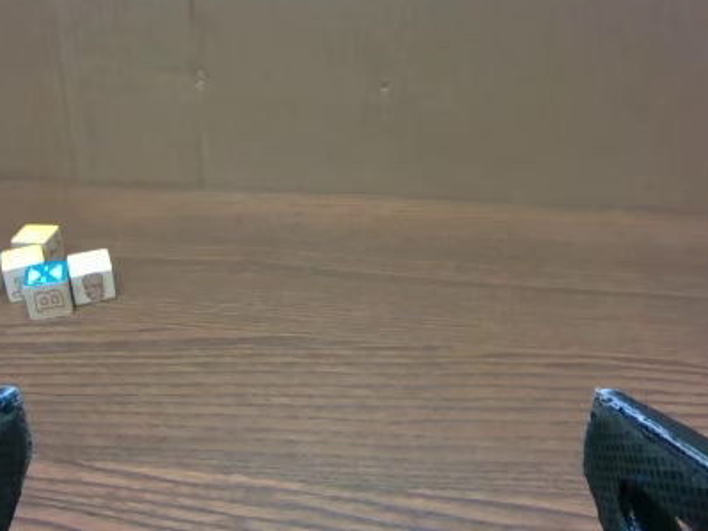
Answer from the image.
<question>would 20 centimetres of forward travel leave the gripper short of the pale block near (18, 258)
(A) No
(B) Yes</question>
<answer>B</answer>
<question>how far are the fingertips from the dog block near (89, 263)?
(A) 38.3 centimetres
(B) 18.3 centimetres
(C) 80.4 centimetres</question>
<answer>A</answer>
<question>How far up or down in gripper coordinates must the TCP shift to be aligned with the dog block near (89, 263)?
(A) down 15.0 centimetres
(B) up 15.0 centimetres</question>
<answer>A</answer>
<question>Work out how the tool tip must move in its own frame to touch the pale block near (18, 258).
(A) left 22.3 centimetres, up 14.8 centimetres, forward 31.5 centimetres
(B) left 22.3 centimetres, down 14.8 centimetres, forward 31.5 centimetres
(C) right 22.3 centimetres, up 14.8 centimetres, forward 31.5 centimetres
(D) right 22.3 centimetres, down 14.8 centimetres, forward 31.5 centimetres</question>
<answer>B</answer>
